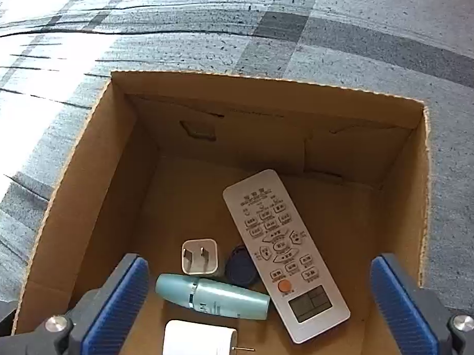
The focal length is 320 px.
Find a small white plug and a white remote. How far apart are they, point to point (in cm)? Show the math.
Small white plug: at (198, 255), depth ≈ 22.7 cm
White remote: at (285, 252), depth ≈ 22.9 cm
Offset across the image ≈ 6.4 cm
Depth offset = 22.9 - 22.7 = 0.2 cm
Total distance = sqrt(offset across the image^2 + depth offset^2) = sqrt(6.4^2 + 0.2^2) = 6.4 cm
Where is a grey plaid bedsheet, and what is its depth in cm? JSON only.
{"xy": [371, 17], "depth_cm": 36.2}
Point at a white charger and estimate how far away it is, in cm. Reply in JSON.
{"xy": [200, 351], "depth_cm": 19.6}
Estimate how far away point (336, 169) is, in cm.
25.5
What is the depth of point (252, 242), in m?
0.234
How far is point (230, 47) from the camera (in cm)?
35.5
